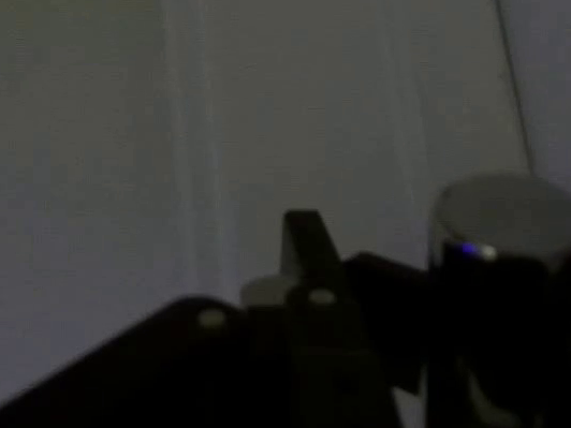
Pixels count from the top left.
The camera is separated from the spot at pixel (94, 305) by 331 millimeters.
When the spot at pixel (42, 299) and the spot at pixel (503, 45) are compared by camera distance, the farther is the spot at pixel (42, 299).
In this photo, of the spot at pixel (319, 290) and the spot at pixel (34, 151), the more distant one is the spot at pixel (34, 151).
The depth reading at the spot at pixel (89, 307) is 331 millimeters.
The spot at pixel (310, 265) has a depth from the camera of 144 millimeters.
